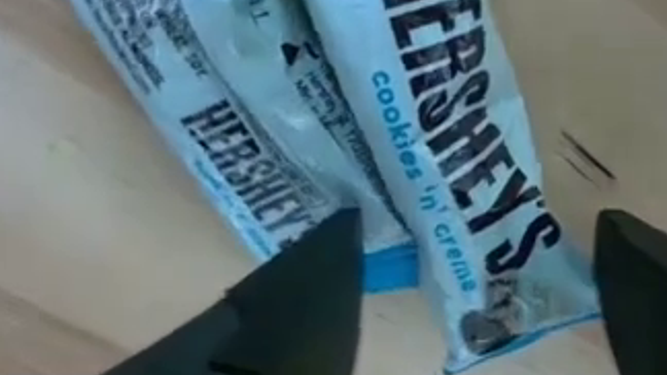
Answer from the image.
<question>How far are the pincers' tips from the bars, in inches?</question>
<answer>About 1.2 inches straight-line.</answer>
